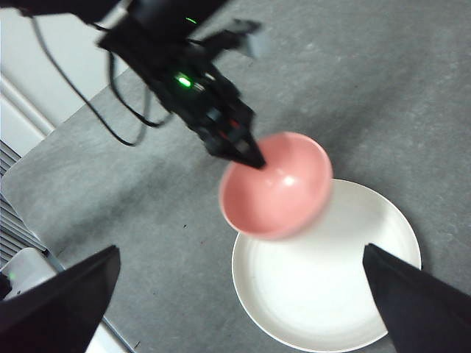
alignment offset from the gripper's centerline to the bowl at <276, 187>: Right: 40 mm, down: 80 mm.
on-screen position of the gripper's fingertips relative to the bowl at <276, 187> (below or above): Below.
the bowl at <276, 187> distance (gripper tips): 264 mm.
